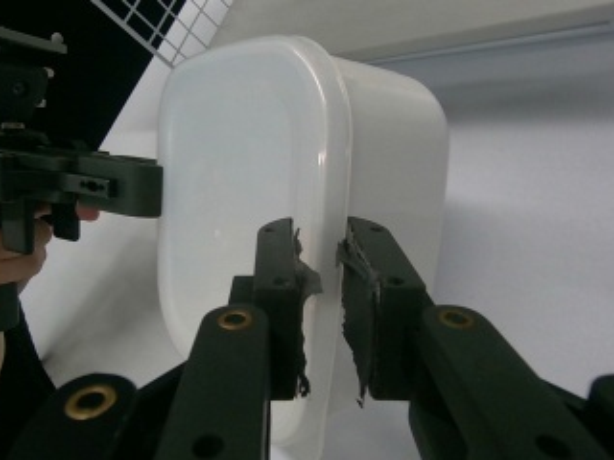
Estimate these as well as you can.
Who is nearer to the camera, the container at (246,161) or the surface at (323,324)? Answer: surface at (323,324)
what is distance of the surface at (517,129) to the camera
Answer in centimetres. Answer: 19.1
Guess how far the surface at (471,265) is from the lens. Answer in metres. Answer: 0.177
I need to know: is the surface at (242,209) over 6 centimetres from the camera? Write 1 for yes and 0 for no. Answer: 1
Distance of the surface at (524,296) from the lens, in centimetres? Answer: 16.0
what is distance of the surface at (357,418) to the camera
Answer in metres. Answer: 0.176
